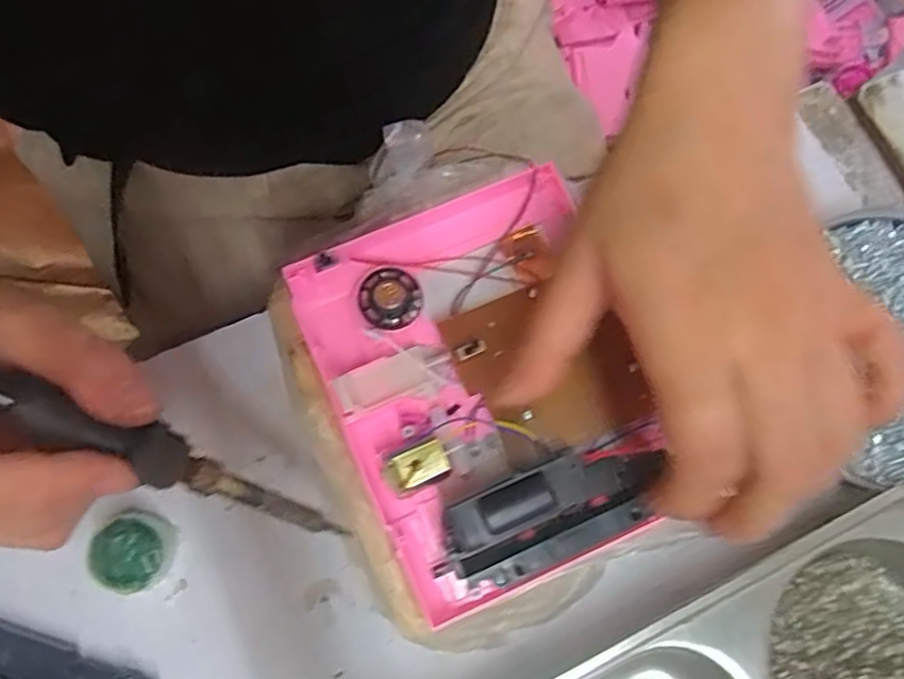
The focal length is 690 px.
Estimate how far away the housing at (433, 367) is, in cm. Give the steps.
Edges: (400, 211), (556, 572)
Physical size ≈ 16.4 cm
Size in the image = √((556 - 400)² + (572 - 211)²) = 393 px
Distance = focal length · physical size / size in the image = 690 · 16.4 / 393 = 28.8 cm
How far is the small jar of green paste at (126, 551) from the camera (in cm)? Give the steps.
Edges: (86, 552), (175, 552)
Physical size ≈ 3.9 cm
Size in the image = 175 - 86 = 89 px
Distance = focal length · physical size / size in the image = 690 · 3.9 / 89 = 30.2 cm
